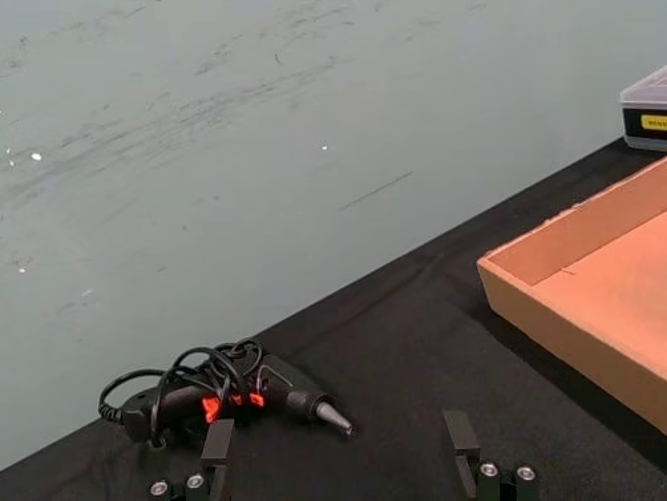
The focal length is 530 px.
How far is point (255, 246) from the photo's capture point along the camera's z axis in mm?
684

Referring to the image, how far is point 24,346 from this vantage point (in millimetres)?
623

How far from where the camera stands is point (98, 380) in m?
0.67

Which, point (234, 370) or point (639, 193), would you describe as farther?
point (639, 193)

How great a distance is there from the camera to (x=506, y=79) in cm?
72.5

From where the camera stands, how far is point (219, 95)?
60.7 centimetres

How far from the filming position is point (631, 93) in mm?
455

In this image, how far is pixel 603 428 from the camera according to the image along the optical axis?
251 millimetres

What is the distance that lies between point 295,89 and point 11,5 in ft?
1.03

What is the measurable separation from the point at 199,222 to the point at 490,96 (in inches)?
17.05

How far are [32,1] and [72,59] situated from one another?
6.4cm

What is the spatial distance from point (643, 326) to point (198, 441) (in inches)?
10.75

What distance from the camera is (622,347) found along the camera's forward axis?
23.8 centimetres

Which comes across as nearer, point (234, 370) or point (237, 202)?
point (234, 370)

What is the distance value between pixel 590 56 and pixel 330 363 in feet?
2.15

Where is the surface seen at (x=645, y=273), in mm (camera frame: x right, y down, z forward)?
(193, 14, 328)

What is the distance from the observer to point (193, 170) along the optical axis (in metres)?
0.62

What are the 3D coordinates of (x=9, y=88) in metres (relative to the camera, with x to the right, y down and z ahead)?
(-0.343, -0.172, 0.534)

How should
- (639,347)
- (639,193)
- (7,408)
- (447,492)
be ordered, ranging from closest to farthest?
1. (447,492)
2. (639,347)
3. (639,193)
4. (7,408)

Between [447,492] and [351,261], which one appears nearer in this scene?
[447,492]

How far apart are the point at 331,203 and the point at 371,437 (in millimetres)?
440

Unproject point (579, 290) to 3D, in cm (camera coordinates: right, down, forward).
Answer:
(15.6, 2.5, 33.6)

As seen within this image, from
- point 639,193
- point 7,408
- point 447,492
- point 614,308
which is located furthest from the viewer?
point 7,408
